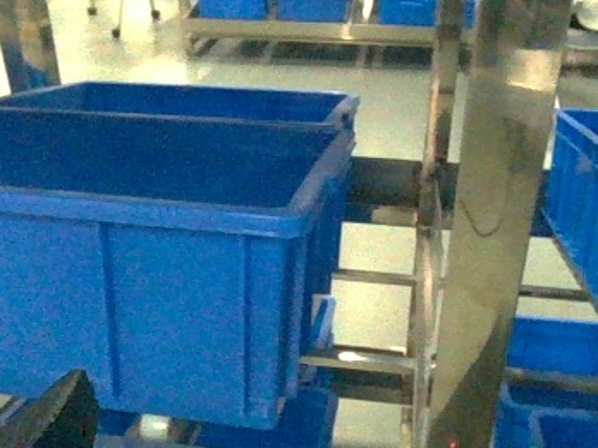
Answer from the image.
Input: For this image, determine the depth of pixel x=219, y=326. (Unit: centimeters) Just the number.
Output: 48.0
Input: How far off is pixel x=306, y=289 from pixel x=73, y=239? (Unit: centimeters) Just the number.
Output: 17.1
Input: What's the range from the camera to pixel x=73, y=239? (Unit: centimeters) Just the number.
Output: 47.6
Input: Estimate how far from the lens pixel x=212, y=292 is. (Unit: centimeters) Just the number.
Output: 47.1
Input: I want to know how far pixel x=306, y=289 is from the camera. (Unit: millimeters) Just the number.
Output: 527
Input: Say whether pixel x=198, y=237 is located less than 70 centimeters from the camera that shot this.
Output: yes
